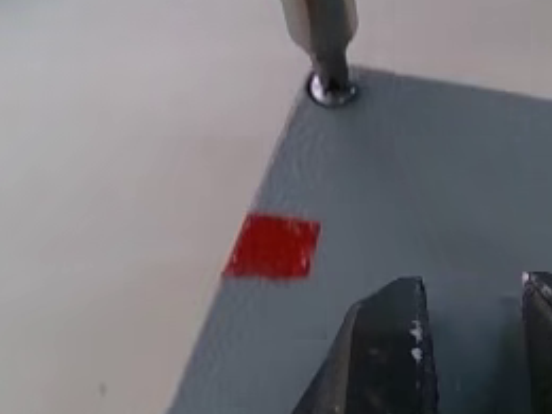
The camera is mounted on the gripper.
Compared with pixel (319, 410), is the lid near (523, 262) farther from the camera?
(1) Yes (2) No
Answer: 1
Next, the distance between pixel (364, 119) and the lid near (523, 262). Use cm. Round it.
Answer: 3 cm
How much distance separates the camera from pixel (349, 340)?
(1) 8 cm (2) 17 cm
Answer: 1
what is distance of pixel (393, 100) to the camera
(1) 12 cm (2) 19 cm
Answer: 1
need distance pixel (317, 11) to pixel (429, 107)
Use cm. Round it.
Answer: 2 cm
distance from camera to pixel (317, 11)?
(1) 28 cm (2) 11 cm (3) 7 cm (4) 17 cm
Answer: 2
